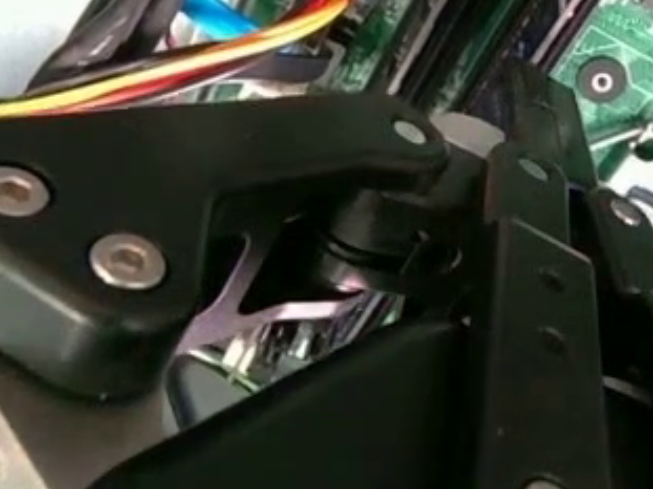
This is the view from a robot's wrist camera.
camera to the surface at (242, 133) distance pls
Roughly 99 millimetres.

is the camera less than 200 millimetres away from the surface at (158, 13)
Yes.

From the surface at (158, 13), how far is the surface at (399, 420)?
Roughly 101 millimetres.

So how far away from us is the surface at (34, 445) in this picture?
Roughly 72 millimetres.

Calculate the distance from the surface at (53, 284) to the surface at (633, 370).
Roughly 64 millimetres.

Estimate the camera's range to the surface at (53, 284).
Roughly 72 millimetres.

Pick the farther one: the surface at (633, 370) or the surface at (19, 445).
The surface at (633, 370).

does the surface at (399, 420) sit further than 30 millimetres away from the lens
Yes.

